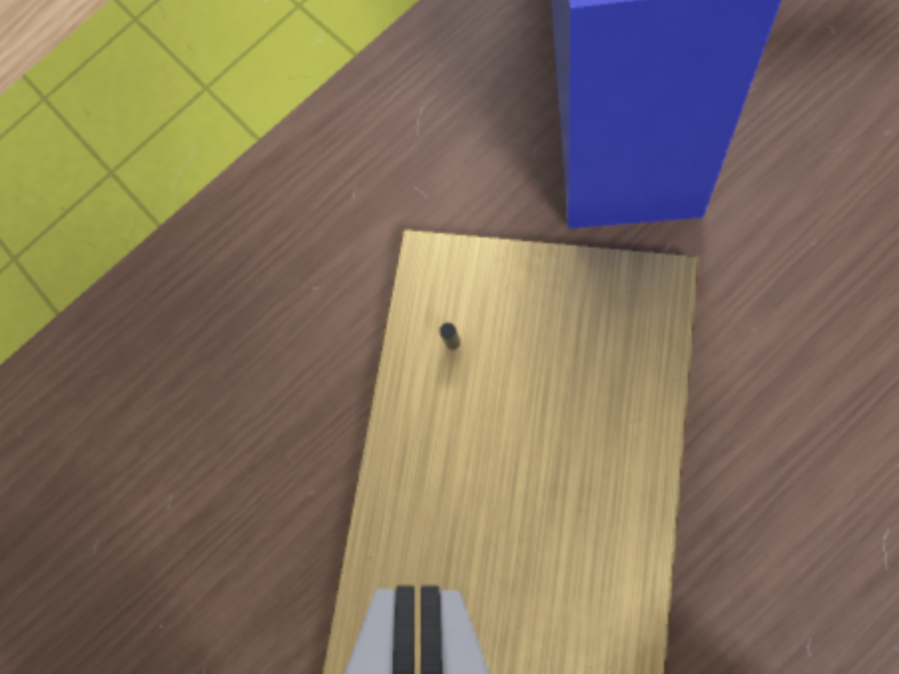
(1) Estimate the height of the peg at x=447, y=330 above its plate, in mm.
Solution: 12 mm
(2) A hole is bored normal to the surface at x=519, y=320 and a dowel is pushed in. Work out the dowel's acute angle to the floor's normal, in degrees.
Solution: 0°
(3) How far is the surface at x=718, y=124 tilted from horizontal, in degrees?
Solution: 90°
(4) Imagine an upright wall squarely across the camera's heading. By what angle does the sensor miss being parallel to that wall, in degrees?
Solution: 72°
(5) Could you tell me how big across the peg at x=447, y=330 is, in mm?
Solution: 5 mm
